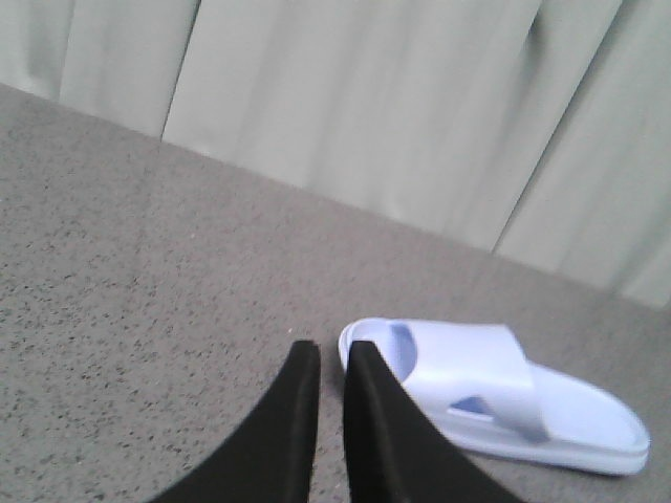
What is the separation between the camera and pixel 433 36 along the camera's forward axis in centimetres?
57.4

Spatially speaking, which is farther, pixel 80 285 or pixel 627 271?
pixel 627 271

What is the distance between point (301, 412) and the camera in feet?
0.269

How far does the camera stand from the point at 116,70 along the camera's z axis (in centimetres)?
58.2

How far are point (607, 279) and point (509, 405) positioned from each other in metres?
0.463

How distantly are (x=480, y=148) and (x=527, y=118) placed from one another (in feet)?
0.200

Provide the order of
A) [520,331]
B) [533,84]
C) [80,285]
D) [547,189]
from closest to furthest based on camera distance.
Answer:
[80,285] < [520,331] < [533,84] < [547,189]

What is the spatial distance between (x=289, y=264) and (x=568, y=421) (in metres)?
0.253

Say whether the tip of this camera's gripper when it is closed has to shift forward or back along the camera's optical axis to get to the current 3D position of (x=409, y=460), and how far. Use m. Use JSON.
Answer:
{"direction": "back", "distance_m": 0.046}

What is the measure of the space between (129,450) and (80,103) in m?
0.467

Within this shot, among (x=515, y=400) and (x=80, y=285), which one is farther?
(x=80, y=285)

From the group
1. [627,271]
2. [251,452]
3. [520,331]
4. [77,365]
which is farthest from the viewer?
[627,271]

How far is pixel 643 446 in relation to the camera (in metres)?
0.367

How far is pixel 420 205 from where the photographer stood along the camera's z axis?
0.659m

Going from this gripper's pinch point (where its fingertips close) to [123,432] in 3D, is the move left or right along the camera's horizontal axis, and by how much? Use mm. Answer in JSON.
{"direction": "left", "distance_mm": 109}

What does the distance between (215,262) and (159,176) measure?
150 millimetres

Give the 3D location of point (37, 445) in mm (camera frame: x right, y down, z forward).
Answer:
(-141, 102, 247)

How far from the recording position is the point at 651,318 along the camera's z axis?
2.233 feet

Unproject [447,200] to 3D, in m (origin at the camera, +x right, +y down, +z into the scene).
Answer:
(0.141, -0.038, 0.655)

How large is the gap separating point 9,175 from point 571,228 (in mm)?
622

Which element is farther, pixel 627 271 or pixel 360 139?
pixel 627 271

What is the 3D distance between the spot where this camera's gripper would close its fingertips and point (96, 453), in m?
0.195

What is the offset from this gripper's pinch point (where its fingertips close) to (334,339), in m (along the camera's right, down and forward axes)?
(0.000, 0.051, 0.283)

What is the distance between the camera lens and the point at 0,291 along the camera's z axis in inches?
12.63

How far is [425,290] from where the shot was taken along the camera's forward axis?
0.524 m

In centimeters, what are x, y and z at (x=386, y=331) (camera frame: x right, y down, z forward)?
(3.9, 7.7, 39.6)

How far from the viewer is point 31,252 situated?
0.362 m
